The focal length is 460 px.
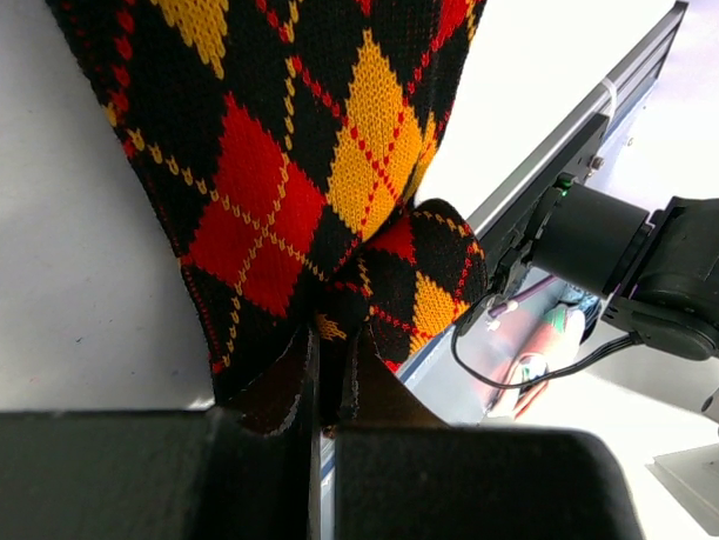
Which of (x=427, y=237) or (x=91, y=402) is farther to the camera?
(x=427, y=237)

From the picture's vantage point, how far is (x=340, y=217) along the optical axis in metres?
0.12

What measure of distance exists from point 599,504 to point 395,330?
0.11 m

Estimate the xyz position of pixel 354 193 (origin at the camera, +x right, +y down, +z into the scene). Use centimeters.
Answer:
(-0.1, -1.9, 11.7)

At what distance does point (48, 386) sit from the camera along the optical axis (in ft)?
0.30

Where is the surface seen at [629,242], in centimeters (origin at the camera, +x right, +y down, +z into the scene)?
(16.1, -1.6, 27.3)

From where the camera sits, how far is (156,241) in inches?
3.81

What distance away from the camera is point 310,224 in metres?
0.11

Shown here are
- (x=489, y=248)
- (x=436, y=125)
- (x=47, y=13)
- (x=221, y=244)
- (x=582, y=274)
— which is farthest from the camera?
(x=582, y=274)

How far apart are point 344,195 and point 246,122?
3.5 cm

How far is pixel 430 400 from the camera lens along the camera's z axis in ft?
1.20

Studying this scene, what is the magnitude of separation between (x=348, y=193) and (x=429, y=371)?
21.7cm

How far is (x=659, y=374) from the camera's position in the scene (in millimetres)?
814

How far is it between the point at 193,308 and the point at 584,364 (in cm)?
24.2

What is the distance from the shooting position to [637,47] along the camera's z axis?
1.232 ft

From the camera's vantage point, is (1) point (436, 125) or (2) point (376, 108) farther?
(1) point (436, 125)

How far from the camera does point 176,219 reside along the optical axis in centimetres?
8.8

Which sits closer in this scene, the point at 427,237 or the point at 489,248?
the point at 427,237

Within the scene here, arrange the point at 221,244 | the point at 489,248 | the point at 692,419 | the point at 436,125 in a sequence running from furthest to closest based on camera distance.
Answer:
the point at 692,419, the point at 489,248, the point at 436,125, the point at 221,244

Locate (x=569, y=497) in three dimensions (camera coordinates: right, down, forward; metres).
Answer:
(0.014, 0.015, 0.030)

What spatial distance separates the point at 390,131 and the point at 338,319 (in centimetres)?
5.3

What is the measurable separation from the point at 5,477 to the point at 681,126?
616 mm

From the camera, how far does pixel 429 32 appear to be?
10.1cm
